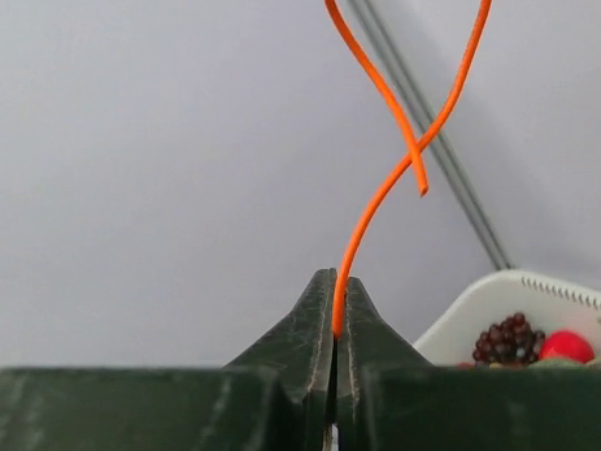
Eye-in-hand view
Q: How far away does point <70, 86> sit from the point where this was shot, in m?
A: approx. 0.679 metres
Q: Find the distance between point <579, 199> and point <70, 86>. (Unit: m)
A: approx. 0.764 metres
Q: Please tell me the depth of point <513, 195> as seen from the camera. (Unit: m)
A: approx. 0.903 metres
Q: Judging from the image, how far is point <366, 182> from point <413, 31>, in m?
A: approx. 0.263 metres
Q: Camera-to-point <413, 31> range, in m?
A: approx. 0.815 metres
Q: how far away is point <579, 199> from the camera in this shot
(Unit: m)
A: approx. 0.781 metres
